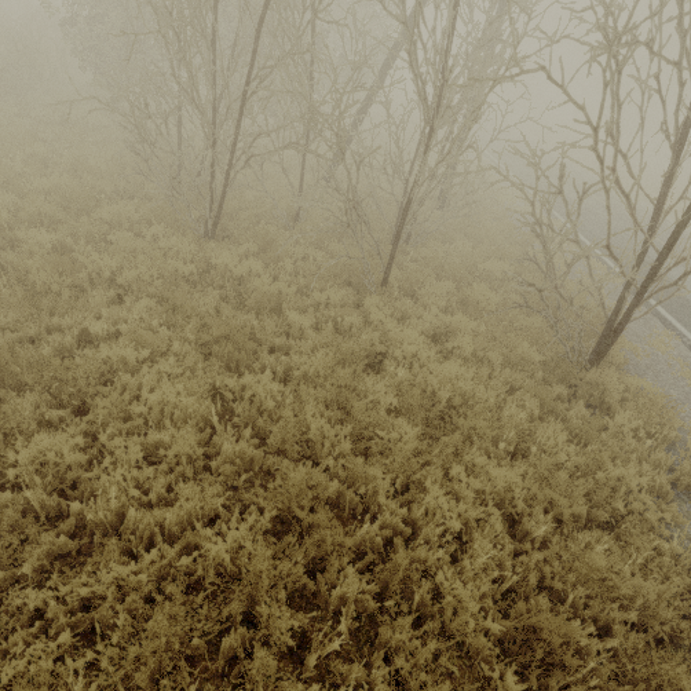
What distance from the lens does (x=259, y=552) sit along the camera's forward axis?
370 centimetres

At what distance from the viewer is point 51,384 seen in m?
4.98

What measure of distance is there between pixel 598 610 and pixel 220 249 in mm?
7636

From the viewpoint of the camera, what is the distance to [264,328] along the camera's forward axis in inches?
270

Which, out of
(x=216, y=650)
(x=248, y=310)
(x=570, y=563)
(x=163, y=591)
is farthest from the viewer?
(x=248, y=310)

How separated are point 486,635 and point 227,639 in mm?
2306

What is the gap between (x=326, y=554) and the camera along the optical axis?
4263 millimetres

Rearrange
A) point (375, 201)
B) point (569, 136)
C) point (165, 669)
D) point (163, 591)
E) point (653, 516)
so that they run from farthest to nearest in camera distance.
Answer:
point (569, 136) > point (375, 201) > point (653, 516) > point (163, 591) > point (165, 669)

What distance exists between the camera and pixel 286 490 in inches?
179

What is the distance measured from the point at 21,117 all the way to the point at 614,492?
15703mm

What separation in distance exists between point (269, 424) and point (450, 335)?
4108 mm

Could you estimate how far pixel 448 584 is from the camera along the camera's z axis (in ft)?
12.1

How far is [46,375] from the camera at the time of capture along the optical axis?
469 centimetres

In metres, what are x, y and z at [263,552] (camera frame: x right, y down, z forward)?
(-0.64, 1.63, 3.52)

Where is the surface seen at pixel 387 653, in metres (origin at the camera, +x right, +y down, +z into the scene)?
(0.35, 2.55, 3.69)

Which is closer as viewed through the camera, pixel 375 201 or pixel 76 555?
pixel 76 555

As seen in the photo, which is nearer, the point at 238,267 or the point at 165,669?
the point at 165,669

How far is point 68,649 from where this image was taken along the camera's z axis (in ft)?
10.4

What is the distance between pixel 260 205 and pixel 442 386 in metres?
6.48

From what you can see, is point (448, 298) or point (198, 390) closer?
point (198, 390)

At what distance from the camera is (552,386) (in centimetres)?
709

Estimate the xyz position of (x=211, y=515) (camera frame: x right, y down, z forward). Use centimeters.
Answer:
(-127, 161, 423)

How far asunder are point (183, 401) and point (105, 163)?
8.01m
